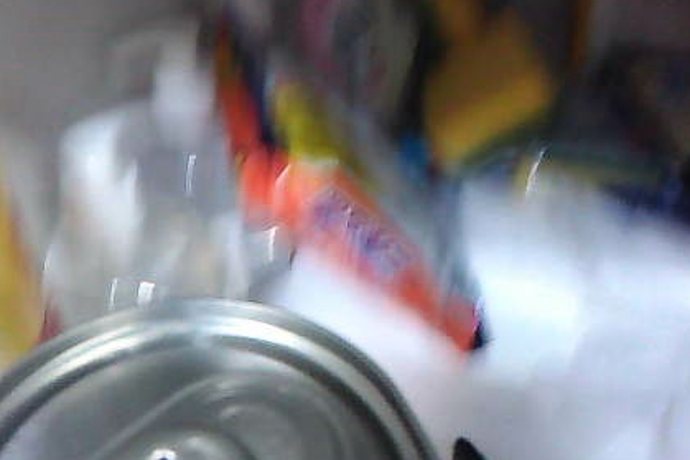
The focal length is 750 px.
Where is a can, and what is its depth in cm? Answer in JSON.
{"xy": [213, 429], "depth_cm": 9.7}
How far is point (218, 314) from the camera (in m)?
0.105
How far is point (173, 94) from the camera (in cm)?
34.3
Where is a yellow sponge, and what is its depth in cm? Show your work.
Location: (489, 86)
Edges: (423, 123), (538, 55)
Span in pixels = √((538 - 423)² + (123 - 55)²) = 134 px
True span ≈ 7.2 cm
Distance = focal length · true span / span in pixels = 750 · 7.2 / 134 = 40.3 cm
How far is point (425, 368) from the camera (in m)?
0.349
